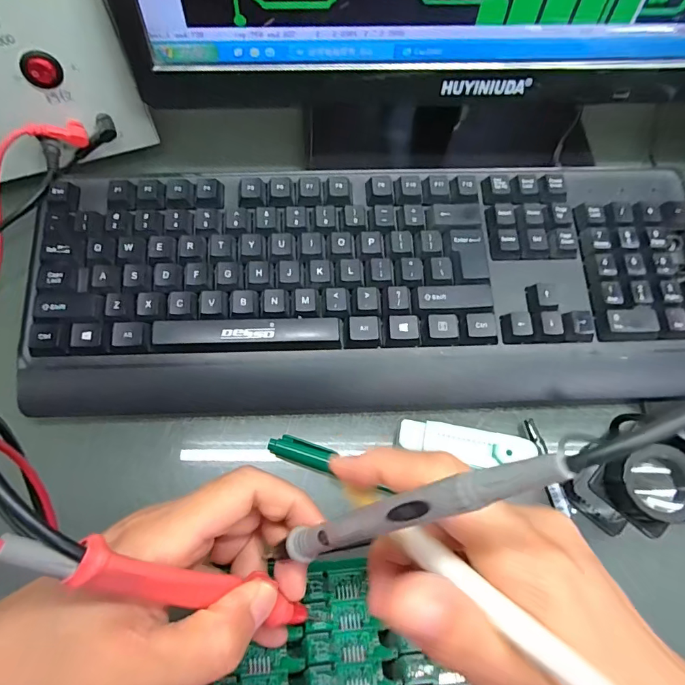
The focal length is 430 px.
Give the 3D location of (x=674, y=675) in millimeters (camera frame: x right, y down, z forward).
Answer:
(103, 104, 132)

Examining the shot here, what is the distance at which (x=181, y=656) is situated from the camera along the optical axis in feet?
0.416

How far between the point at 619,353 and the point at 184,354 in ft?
0.894

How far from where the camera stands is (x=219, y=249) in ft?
0.899

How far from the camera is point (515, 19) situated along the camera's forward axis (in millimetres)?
268

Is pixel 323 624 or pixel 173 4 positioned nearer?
pixel 323 624

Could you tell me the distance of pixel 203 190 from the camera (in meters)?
0.286

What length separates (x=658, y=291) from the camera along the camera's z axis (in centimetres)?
28.7

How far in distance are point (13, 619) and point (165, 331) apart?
0.523ft

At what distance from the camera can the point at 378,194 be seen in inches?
11.58

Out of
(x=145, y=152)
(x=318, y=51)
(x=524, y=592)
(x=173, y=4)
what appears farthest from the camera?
(x=145, y=152)

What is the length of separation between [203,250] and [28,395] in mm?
139

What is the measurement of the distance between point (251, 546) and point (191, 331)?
0.131 meters

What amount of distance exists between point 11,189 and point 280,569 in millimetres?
346

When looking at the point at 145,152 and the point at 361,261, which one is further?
the point at 145,152

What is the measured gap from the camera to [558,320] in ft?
0.905

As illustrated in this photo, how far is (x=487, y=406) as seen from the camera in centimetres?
28.3

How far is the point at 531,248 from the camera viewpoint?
11.46 inches

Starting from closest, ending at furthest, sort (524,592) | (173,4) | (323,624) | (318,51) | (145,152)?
(524,592), (323,624), (173,4), (318,51), (145,152)

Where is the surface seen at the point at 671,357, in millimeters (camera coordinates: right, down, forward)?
(208, 11, 284)

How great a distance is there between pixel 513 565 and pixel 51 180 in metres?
0.341

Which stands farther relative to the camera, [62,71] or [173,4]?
[62,71]

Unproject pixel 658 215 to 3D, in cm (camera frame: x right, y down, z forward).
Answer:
(20.9, -8.3, 30.4)
